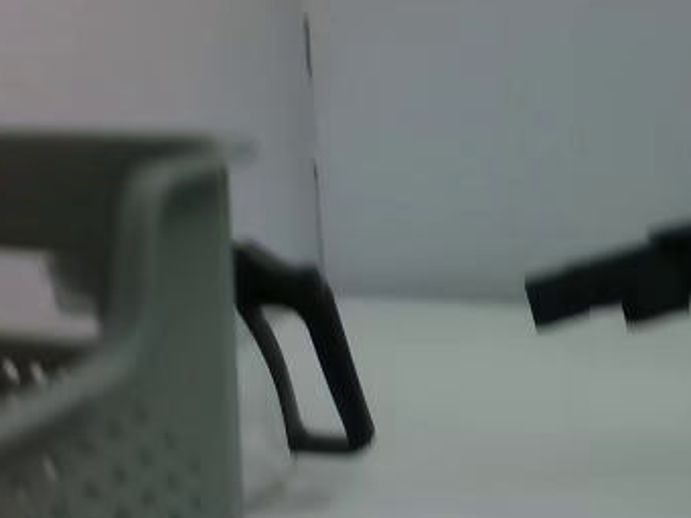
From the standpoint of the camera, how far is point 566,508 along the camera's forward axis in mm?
531

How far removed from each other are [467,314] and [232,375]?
1.794 feet

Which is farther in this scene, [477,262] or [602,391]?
[477,262]

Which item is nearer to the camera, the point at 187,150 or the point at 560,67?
the point at 187,150

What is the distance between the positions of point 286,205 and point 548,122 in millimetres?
196

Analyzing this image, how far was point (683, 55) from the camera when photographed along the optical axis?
0.829 metres

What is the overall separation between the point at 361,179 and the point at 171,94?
0.694 feet

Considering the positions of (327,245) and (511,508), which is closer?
(511,508)

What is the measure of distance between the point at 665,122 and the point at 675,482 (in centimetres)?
36.0

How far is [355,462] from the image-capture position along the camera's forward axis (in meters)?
0.600

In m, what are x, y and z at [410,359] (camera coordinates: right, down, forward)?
(0.040, 0.062, 0.755)

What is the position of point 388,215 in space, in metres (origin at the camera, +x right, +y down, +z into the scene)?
(0.032, -0.033, 0.933)

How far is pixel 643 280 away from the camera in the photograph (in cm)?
36.8

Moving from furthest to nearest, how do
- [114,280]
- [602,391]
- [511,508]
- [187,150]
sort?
[602,391] > [511,508] > [187,150] > [114,280]

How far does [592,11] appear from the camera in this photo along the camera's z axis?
84.4 cm

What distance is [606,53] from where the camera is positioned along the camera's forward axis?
2.779 ft

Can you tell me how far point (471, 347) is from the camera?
77.5cm

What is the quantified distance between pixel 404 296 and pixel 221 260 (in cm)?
64.3

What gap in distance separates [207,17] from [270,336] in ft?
0.991

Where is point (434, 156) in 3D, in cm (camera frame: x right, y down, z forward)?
(6.5, -7.5, 90.9)

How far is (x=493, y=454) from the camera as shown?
59.7cm

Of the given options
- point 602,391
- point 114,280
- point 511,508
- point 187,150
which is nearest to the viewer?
point 114,280

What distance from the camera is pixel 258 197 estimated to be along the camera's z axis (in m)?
0.863
